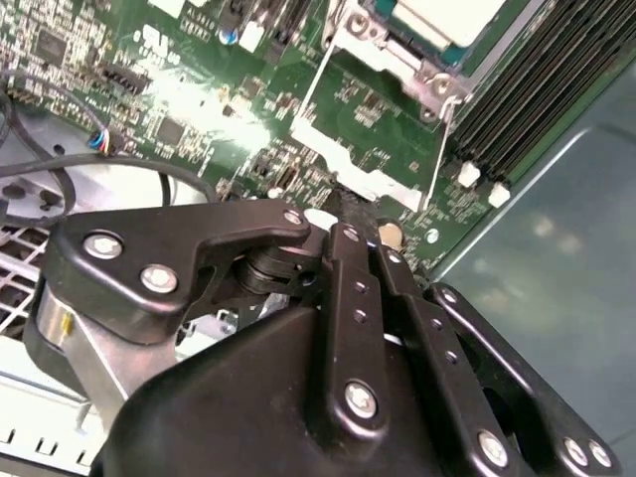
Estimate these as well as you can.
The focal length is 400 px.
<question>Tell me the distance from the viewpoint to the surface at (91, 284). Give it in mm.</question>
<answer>64 mm.</answer>
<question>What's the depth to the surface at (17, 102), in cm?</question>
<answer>18.8 cm.</answer>
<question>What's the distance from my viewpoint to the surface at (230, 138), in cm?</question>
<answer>19.2 cm.</answer>
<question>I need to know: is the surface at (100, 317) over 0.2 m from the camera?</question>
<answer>No.</answer>
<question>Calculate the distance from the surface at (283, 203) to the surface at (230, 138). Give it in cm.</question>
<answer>8.7 cm.</answer>
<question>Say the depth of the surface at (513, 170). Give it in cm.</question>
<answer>20.0 cm.</answer>
